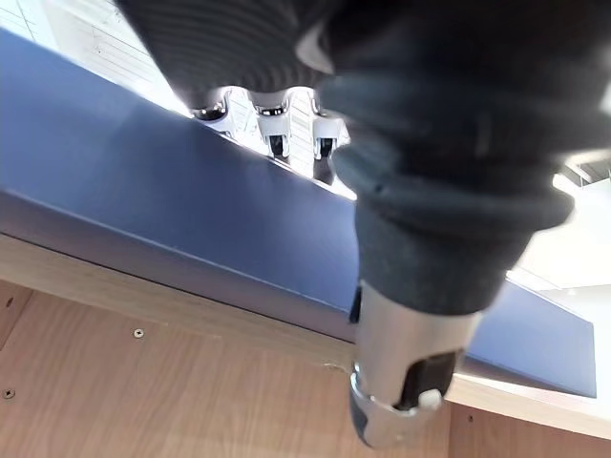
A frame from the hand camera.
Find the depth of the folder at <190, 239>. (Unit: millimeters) roughly 91 mm
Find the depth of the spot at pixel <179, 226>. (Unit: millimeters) roughly 90 mm
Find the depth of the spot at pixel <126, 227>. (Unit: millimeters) roughly 85 mm
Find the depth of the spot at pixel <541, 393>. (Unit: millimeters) roughly 178 mm
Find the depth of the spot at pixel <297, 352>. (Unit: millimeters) roughly 186 mm
